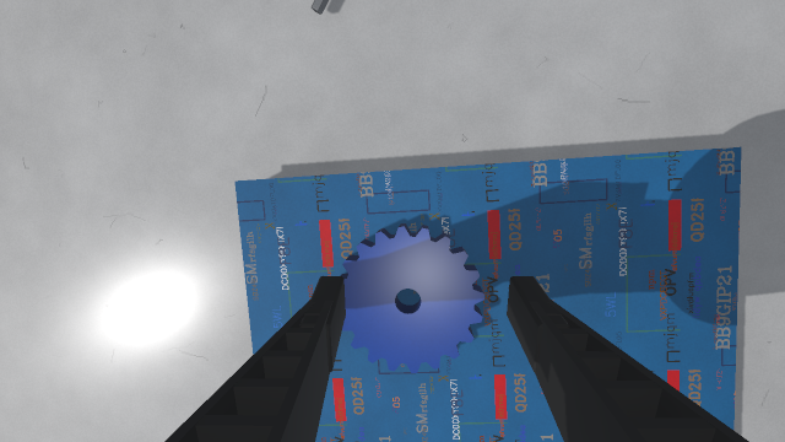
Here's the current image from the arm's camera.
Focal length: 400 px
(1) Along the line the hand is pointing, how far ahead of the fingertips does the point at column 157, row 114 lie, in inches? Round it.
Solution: 2 in
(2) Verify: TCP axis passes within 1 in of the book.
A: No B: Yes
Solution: A
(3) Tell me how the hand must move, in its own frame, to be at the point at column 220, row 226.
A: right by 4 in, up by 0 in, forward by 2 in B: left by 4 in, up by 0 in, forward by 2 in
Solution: B
